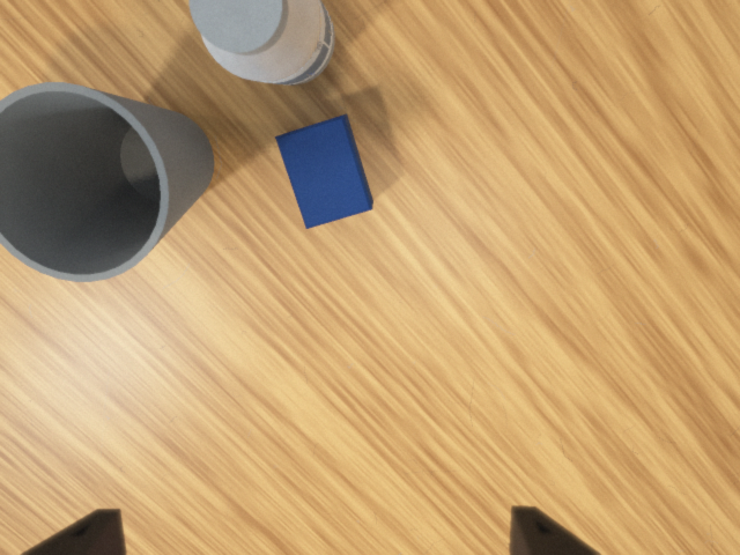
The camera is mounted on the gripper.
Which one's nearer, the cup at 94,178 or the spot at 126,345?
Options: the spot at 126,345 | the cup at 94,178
the cup at 94,178
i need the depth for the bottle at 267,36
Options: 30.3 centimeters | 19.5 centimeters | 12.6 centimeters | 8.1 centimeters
19.5 centimeters
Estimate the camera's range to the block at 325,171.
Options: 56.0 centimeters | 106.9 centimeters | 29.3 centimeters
29.3 centimeters
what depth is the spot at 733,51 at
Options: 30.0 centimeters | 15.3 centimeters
30.0 centimeters
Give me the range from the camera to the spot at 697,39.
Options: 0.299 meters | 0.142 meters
0.299 meters
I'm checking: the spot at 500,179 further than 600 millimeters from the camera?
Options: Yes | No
No
